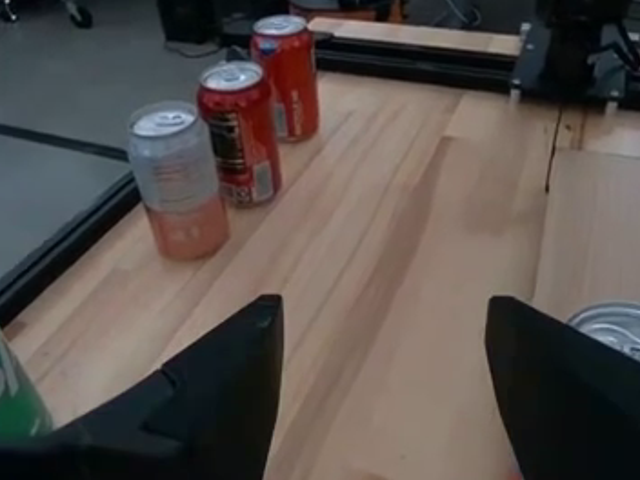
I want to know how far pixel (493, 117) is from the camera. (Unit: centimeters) I'd say 66.6 centimeters.
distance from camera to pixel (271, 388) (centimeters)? Maybe 9.5 centimeters.
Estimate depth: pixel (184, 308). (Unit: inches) Approximately 18.5 inches.
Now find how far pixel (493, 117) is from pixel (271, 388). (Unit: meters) Close to 0.629 meters.
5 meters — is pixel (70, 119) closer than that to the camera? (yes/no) Yes
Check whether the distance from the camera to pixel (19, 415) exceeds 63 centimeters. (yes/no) No
